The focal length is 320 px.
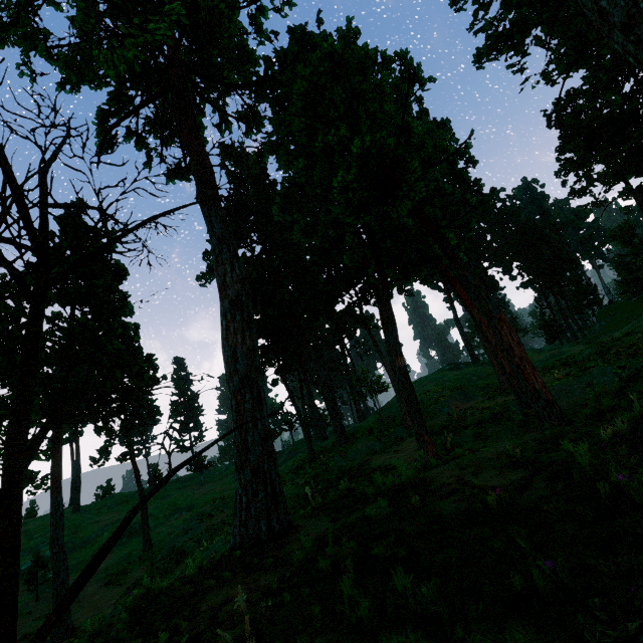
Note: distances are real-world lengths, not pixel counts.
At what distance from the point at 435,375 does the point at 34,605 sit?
48.5 metres

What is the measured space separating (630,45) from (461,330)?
1796 inches

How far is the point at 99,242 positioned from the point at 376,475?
99.1ft

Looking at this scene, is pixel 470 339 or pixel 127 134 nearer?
pixel 127 134

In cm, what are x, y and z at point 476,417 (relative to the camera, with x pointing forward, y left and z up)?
(1888, -911, -563)

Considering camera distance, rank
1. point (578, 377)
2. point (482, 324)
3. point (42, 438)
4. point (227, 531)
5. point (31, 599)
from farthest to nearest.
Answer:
point (31, 599), point (578, 377), point (482, 324), point (227, 531), point (42, 438)

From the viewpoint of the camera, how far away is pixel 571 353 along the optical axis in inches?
1280

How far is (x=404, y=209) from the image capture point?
38.1 feet

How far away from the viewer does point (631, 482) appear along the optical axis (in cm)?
299

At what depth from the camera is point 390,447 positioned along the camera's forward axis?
63.2ft

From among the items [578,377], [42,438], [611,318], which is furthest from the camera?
[611,318]

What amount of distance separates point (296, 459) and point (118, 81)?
113 feet

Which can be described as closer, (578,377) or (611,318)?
(578,377)

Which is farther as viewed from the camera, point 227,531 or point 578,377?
point 578,377

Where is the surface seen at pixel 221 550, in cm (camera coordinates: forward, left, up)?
(1357, 422, -965)

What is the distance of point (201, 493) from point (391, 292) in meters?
39.0

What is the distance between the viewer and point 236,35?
72.3 ft

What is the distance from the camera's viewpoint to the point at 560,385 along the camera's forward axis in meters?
20.0

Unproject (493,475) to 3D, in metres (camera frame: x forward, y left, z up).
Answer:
(5.54, -2.97, -2.66)

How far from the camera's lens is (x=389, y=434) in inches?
901

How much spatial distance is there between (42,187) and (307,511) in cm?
1027

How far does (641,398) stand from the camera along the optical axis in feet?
23.0

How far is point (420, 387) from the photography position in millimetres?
47438
